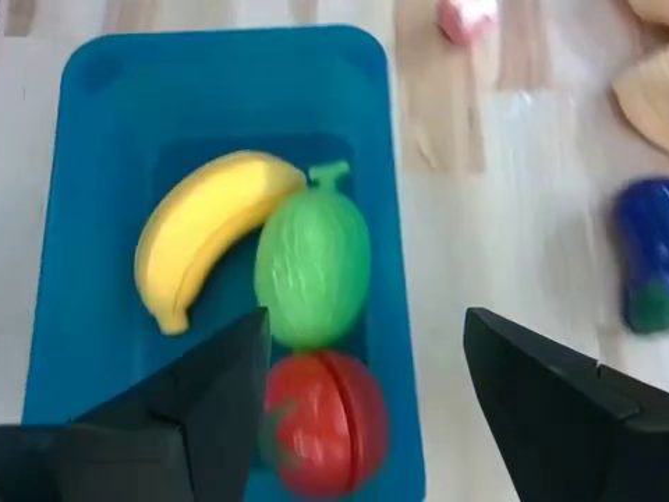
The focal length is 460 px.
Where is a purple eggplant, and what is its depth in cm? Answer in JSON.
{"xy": [659, 251], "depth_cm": 19.9}
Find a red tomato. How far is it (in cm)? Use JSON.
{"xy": [328, 416], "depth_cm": 15.4}
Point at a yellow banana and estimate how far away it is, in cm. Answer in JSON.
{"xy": [206, 229], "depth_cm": 19.3}
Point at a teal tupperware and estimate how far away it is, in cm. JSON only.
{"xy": [102, 166], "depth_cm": 19.2}
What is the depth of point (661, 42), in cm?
25.2
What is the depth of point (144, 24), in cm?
25.9
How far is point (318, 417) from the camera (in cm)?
15.3
